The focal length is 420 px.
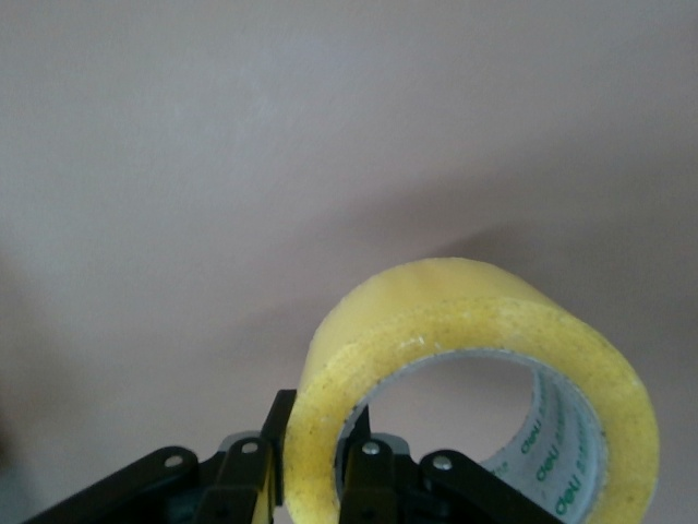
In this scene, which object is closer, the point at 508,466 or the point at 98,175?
the point at 508,466

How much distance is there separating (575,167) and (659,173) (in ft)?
0.160

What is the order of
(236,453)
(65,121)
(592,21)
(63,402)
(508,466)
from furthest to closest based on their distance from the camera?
(63,402) > (65,121) > (592,21) > (508,466) > (236,453)

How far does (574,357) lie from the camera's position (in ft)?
0.371

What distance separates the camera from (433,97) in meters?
0.249

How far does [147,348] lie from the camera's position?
1.011 feet

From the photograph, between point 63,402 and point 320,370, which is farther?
point 63,402

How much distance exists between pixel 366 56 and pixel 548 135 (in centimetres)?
11.7

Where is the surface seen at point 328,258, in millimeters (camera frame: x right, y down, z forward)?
(-15, -4, 279)

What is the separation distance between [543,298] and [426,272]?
0.120ft

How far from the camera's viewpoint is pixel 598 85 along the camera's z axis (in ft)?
0.785

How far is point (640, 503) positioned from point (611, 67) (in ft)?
0.730

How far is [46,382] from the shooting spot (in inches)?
12.74

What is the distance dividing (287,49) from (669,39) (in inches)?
8.41

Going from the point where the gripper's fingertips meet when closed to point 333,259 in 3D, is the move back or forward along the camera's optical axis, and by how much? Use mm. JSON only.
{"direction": "forward", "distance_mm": 115}

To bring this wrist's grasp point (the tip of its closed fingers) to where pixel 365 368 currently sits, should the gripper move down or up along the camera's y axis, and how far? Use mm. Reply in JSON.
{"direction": "up", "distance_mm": 31}

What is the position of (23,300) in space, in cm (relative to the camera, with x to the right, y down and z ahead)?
(-24.1, 2.7, 30.7)

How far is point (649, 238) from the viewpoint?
25.7 cm

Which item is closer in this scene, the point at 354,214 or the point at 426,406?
the point at 354,214

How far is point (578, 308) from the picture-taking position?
272mm

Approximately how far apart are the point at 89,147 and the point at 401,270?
239 mm

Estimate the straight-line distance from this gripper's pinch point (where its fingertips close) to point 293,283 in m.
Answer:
0.134

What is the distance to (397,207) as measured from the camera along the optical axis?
267 mm

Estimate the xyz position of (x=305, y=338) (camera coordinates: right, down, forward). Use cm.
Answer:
(-3.2, 5.2, 29.5)

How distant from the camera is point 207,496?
92 millimetres

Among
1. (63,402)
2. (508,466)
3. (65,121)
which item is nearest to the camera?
(508,466)

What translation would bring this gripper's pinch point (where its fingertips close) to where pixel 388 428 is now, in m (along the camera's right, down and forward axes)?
(0.037, 0.058, 0.138)
